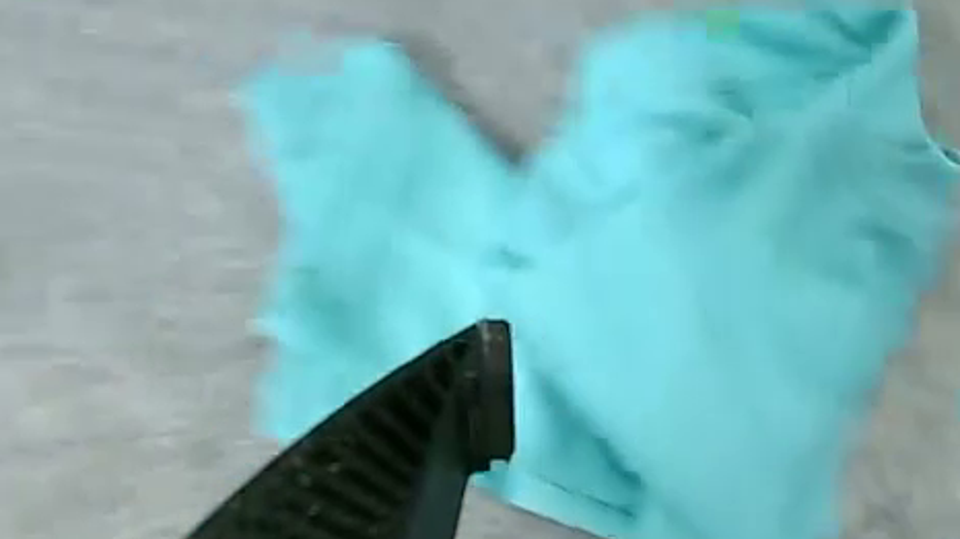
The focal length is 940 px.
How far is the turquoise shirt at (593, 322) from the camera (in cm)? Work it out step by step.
True size ~ 20.0 cm
Edge pixels: (271, 340), (917, 305)
Apparent size = sqrt((917 - 271)**2 + (340 - 305)**2) = 647 px
Depth = focal length * true size / apparent size = 940 * 20.0 / 647 = 29.1 cm
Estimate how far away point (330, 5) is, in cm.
28.0
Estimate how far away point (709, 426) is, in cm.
26.7
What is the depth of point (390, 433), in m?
0.104
